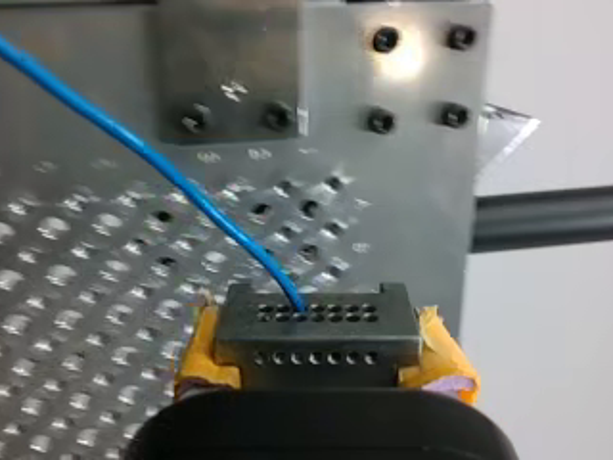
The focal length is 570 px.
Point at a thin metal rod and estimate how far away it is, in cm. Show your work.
Pixel: (560, 217)
Edge pixels: (588, 188), (593, 239)
Size in pixels = √((593 - 588)² + (239 - 188)²) = 51 px
True size ≈ 2.7 cm
Depth = focal length × true size / size in pixels = 570 × 2.7 / 51 = 30.2 cm
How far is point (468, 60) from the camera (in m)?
0.228
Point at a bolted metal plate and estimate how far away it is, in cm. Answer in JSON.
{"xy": [60, 253], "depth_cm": 22.9}
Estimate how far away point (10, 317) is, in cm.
23.5
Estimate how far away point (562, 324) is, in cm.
32.1
